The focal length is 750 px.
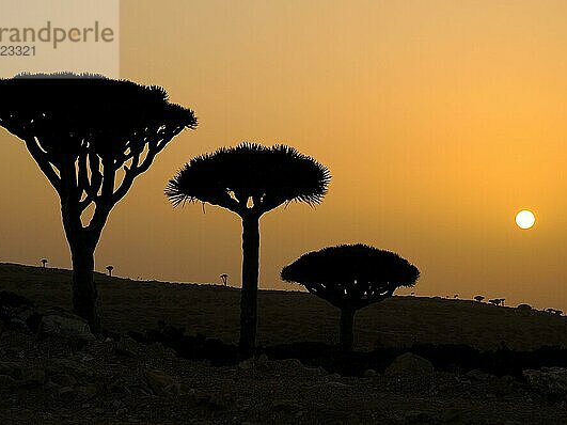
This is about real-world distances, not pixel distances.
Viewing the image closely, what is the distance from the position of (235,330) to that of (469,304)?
25857mm

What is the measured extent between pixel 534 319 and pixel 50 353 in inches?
1401

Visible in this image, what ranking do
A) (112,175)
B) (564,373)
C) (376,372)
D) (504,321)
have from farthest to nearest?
1. (504,321)
2. (112,175)
3. (376,372)
4. (564,373)

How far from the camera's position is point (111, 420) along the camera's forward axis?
27.6ft

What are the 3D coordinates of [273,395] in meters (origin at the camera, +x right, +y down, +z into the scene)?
(-0.12, 2.27, 9.32)

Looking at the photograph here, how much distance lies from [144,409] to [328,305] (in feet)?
117

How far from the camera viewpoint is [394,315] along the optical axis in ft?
130

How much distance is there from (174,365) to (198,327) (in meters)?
17.5

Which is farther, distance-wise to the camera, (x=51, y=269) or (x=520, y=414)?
(x=51, y=269)

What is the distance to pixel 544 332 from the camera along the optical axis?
3743 cm

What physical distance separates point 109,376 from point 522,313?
41.4 metres

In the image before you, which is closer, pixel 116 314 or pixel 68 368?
pixel 68 368

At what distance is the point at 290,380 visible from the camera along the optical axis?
1112 cm

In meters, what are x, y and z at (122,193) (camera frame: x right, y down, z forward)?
(-4.55, -0.53, 21.17)

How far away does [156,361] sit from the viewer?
42.3ft

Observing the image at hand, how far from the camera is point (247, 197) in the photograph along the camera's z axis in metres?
20.9

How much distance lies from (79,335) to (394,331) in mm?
21356

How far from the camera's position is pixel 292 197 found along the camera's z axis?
21143 millimetres

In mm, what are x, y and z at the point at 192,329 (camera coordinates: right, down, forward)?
(-3568, 4596, 29540)

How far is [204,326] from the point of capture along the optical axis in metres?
30.5

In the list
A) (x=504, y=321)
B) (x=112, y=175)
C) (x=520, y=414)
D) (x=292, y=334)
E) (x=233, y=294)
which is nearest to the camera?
(x=520, y=414)

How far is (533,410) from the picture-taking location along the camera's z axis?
891cm
